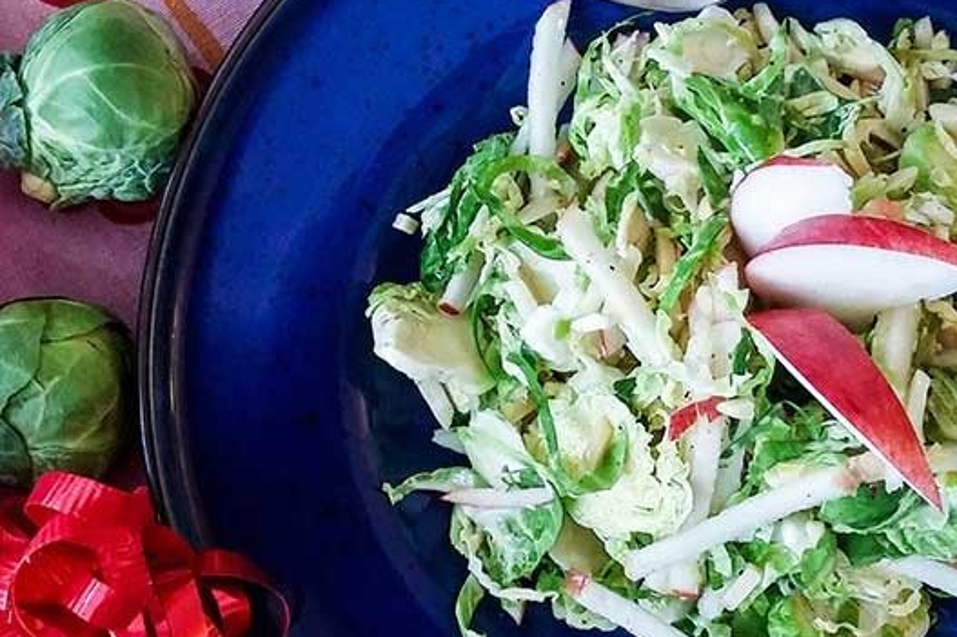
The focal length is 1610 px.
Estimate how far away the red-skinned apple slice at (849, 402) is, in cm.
27.0
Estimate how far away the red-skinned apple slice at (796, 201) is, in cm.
28.2
